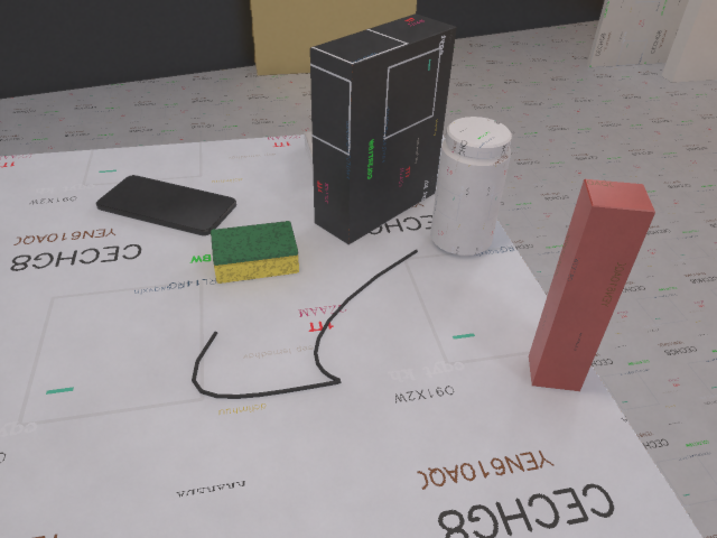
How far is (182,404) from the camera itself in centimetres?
50.7

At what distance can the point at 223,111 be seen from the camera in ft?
8.934

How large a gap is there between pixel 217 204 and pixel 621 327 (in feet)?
4.583

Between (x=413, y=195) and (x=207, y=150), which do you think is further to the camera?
(x=207, y=150)

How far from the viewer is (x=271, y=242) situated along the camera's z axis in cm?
62.9

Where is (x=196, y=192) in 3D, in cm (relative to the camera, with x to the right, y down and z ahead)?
(-20.0, -9.5, 73.9)

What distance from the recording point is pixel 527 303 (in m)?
0.614

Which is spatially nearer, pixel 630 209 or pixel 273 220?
pixel 630 209

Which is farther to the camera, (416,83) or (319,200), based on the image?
(319,200)

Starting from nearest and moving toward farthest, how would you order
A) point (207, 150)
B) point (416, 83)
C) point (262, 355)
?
point (262, 355) < point (416, 83) < point (207, 150)

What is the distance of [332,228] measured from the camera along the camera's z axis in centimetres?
68.6

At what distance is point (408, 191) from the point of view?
0.716 metres

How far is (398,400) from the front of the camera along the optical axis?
20.30 inches

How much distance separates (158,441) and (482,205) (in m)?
0.380

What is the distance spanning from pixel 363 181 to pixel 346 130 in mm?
68

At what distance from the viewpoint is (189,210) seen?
70.9cm

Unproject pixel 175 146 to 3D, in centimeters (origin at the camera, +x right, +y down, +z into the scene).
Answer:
(-25.7, -17.2, 84.1)

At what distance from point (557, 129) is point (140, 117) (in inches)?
73.15

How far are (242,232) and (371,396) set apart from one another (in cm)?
23.5

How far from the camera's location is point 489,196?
0.615m

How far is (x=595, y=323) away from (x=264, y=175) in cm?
47.3

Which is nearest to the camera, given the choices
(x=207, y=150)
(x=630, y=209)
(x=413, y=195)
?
(x=630, y=209)

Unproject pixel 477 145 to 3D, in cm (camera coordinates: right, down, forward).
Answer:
(11.6, -12.0, 58.0)
